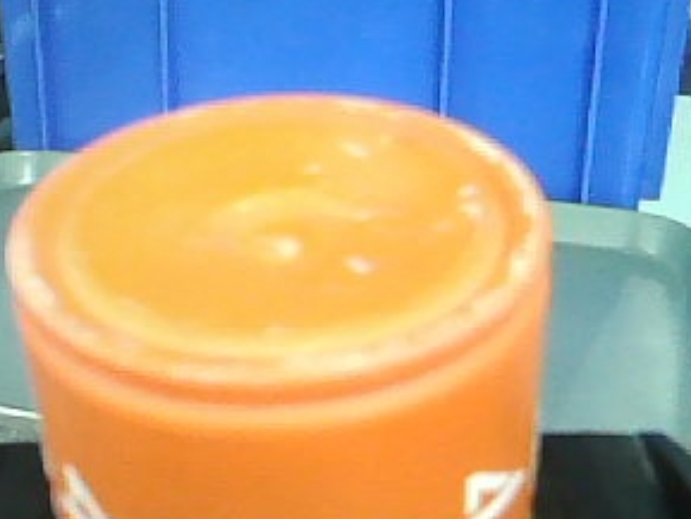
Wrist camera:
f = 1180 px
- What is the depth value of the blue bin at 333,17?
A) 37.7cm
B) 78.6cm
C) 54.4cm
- C)
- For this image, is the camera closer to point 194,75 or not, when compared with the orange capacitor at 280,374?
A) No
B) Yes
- A)
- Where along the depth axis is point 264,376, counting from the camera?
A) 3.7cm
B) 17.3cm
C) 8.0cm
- C)
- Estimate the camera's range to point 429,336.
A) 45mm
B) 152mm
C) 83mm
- C)
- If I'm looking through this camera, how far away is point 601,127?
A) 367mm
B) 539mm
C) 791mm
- B)
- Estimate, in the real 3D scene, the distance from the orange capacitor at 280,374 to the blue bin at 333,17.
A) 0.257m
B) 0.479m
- B)
